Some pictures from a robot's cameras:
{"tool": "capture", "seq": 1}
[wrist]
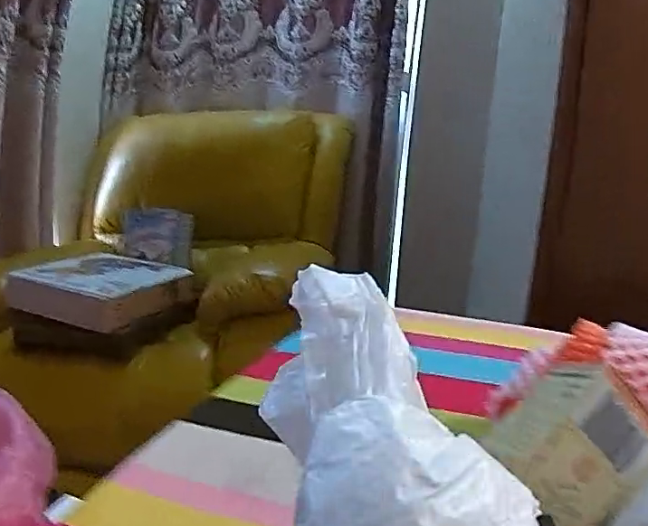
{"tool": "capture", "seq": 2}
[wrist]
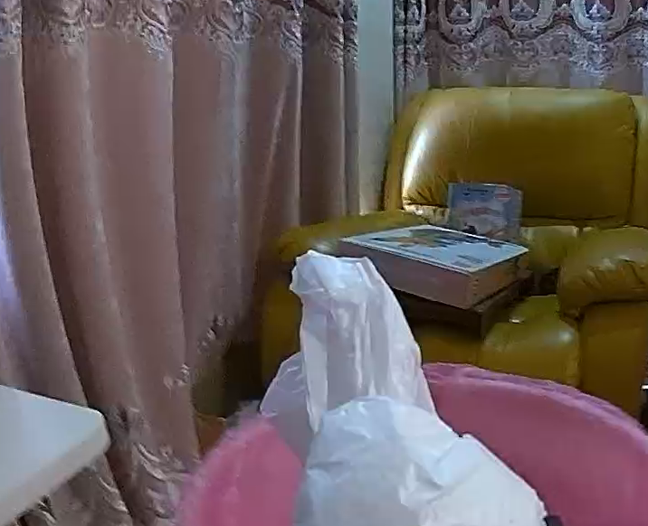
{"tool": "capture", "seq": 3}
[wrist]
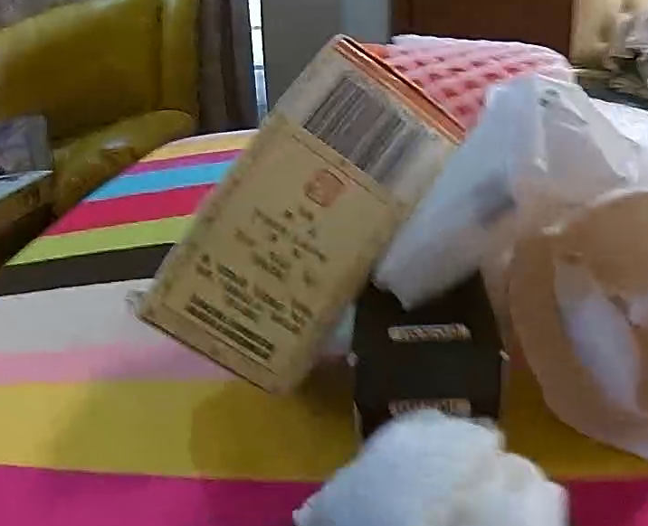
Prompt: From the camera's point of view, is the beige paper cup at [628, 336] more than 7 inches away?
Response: Nope.

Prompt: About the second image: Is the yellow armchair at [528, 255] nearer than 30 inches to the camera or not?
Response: Nope.

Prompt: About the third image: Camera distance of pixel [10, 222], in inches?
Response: 40.4 inches.

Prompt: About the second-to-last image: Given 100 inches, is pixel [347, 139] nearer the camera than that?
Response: Yep.

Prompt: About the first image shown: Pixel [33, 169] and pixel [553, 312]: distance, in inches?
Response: 57.5 inches.

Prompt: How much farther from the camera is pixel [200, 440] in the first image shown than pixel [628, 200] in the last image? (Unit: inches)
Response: 10.0 inches.

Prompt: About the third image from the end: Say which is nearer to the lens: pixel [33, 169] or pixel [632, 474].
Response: Pixel [632, 474].

